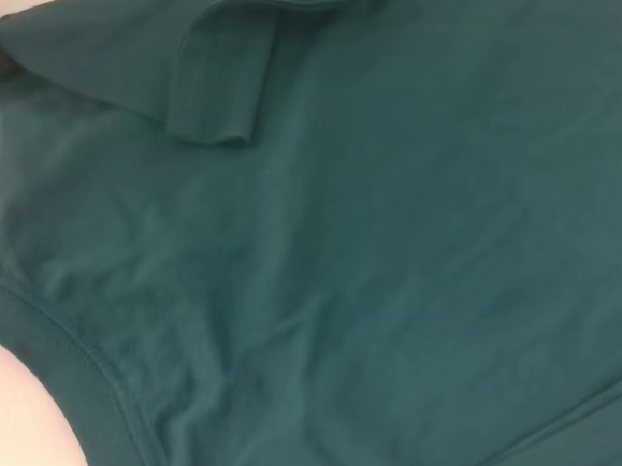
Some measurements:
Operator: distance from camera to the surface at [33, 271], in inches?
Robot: 13.0 inches
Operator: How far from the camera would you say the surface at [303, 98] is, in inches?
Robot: 14.6 inches
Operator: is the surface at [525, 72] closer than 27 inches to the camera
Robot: yep
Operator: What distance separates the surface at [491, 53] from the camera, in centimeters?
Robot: 39.0 centimeters
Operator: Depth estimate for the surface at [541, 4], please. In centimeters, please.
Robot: 41.0 centimeters
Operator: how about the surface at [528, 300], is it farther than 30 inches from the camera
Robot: nope
